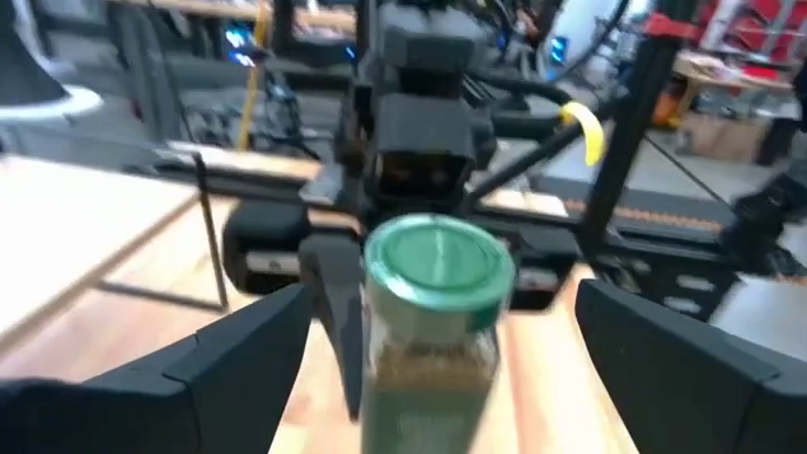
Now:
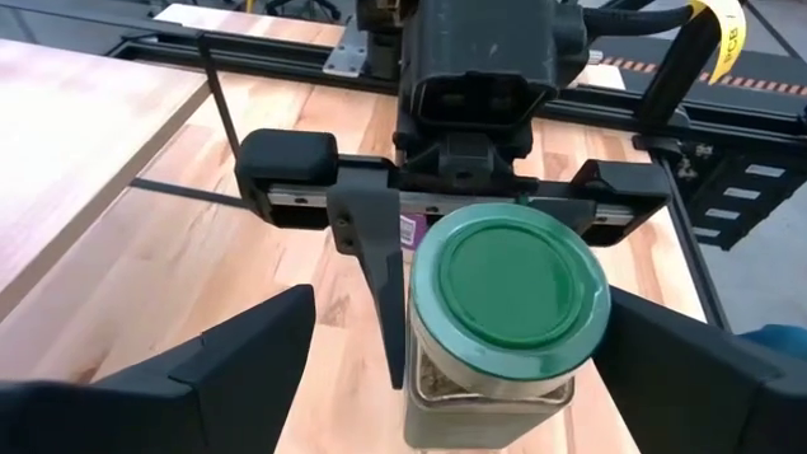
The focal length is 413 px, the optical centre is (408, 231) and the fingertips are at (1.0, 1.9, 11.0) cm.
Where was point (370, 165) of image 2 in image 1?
[337, 232]
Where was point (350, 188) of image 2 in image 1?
[319, 242]
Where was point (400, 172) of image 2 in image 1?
[361, 236]
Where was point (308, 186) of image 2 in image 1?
[282, 251]
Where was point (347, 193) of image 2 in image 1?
[316, 246]
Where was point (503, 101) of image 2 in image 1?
[439, 174]
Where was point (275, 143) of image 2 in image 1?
[258, 209]
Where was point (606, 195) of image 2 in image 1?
[531, 260]
